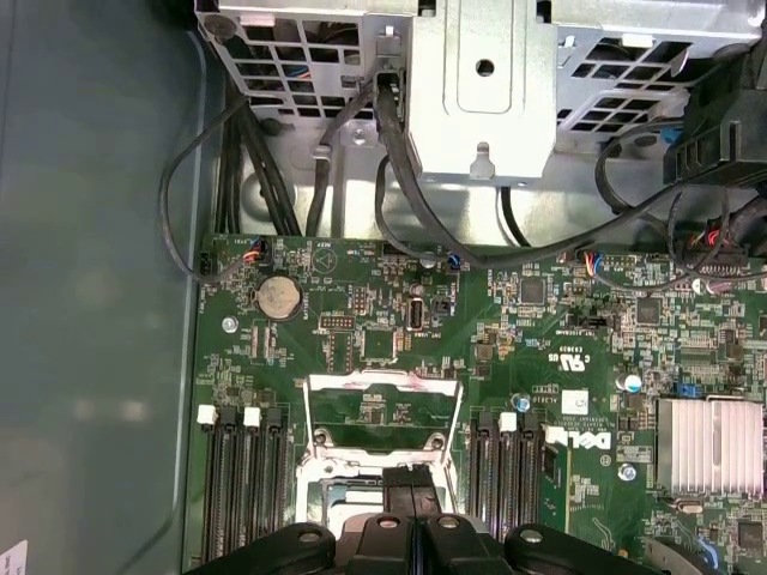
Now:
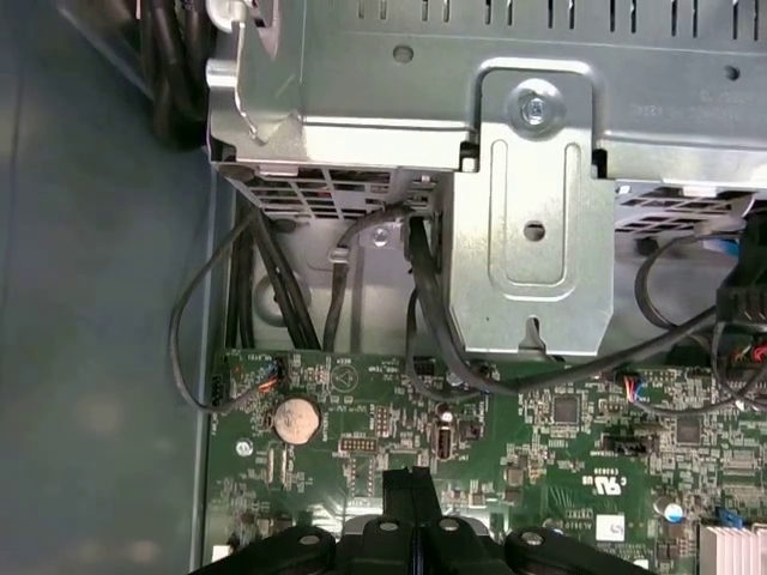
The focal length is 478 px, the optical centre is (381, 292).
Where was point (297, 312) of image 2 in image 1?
[282, 204]
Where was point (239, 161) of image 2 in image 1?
[220, 9]
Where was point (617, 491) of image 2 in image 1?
[581, 368]
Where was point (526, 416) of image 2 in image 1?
[495, 296]
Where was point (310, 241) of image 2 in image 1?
[295, 143]
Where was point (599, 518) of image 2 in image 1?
[565, 393]
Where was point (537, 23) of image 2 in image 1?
out of view
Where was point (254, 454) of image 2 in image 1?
[239, 331]
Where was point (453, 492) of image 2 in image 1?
[426, 368]
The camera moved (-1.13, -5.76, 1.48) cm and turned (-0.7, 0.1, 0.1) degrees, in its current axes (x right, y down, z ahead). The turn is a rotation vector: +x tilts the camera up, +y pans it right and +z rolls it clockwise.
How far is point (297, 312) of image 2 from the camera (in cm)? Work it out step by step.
Same point in image 1: (282, 204)
Lens distortion: small
Corrected for the turn = (282, 204) rotated by (0.7, -0.1, -0.1) degrees = (281, 198)
Parallax in y = 198 − 312 = -114 px
Pixels from centre = 198 − 292 = -94 px
Depth = (focal length × move down − pixels from centre × move ahead) / parallax = (478 × (-5.76) − (-94) × 1.48) / (-114) = (-2753.28 − (-139.12)) / (-114) = -2614.16 / (-114) = 22.9 cm
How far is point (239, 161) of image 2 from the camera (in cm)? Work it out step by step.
Same point in image 1: (220, 9)
Lens distortion: small
Corrected for the turn = (220, 9) rotated by (0.7, -0.1, -0.1) degrees = (217, 1)
Parallax in y = 1 − 161 = -160 px
Pixels from centre = 1 − 292 = -291 px
Depth = (focal length × move down − pixels from centre × move ahead) / parallax = (478 × (-5.76) − (-291) × 1.48) / (-160) = (-2753.28 − (-430.68)) / (-160) = -2322.6 / (-160) = 14.5 cm
